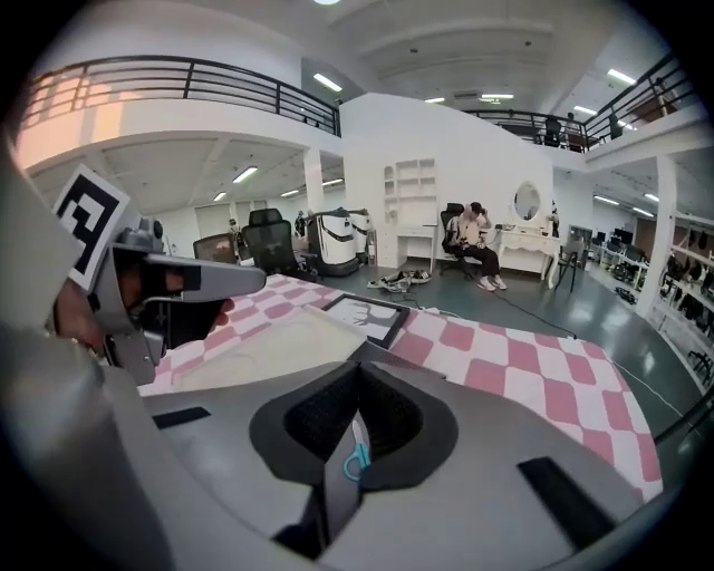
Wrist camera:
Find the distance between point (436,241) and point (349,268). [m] 1.57 meters
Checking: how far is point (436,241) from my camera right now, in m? 2.74 meters
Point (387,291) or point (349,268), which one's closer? Point (387,291)
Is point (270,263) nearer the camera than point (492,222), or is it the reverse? Point (270,263)
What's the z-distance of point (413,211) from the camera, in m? 2.82 meters
